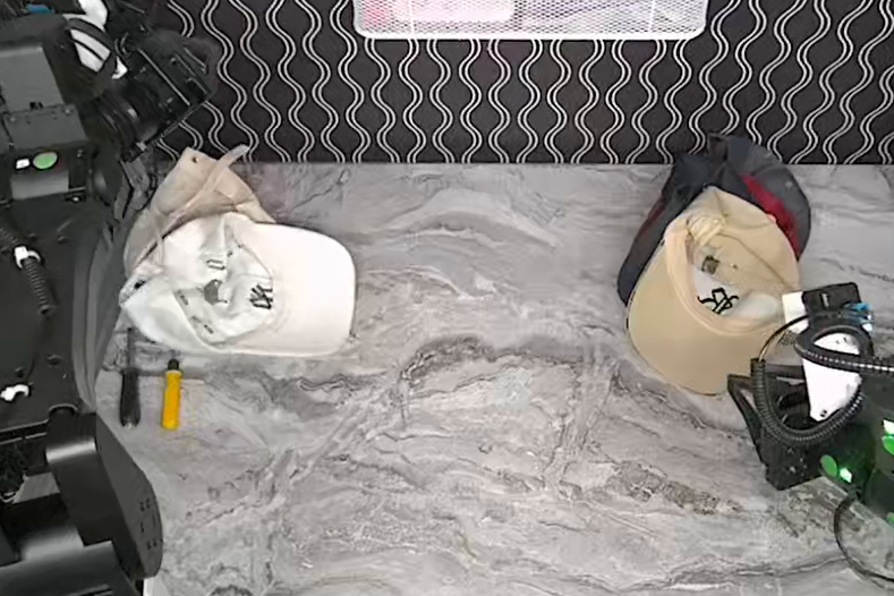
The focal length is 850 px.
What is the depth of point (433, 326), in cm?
106.4
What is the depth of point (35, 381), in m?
0.484
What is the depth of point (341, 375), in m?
1.017
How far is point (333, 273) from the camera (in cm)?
105.6
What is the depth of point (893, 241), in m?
1.162
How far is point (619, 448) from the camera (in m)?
0.956
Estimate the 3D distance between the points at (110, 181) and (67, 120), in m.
0.059
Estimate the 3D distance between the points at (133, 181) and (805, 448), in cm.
102.7
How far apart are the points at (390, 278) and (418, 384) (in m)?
0.166
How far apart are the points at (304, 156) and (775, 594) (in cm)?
85.9
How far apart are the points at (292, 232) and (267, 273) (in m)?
0.061
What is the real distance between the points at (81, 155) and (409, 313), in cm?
53.1
